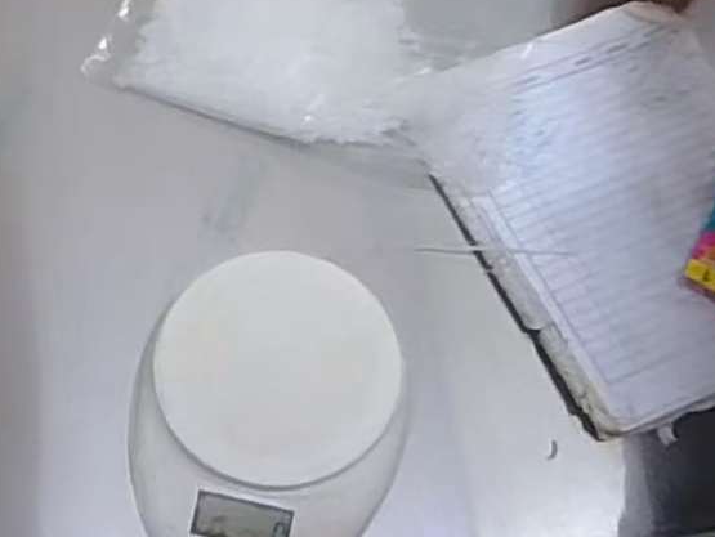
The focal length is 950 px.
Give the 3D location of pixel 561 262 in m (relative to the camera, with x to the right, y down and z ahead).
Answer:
(0.099, -0.003, 0.478)

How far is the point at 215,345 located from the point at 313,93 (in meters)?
0.151

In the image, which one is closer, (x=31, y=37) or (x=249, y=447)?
(x=249, y=447)

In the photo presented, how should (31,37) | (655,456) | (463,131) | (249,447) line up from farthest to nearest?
(31,37) > (655,456) > (463,131) > (249,447)

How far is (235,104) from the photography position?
48.8 cm

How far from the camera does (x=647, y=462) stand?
0.566m

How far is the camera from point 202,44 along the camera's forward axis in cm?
49.3

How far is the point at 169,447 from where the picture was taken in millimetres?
402

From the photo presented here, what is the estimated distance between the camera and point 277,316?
423mm

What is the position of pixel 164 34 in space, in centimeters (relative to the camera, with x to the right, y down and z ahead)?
(-10.3, -12.5, 50.0)

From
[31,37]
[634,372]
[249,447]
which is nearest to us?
[249,447]

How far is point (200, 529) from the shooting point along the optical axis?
398 mm

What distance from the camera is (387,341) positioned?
16.67 inches

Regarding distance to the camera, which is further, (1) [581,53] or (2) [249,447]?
(1) [581,53]

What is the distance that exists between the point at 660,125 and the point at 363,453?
0.815 ft

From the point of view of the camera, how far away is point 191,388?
0.408 meters

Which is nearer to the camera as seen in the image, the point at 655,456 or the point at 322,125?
the point at 322,125

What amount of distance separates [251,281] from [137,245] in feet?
1.538

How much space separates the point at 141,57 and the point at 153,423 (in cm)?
20.5

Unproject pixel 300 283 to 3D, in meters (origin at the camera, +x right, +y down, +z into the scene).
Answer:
(-0.026, 0.007, 0.428)

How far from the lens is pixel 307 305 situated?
42.6 centimetres

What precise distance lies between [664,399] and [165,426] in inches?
8.92

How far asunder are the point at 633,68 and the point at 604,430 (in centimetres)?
20.4
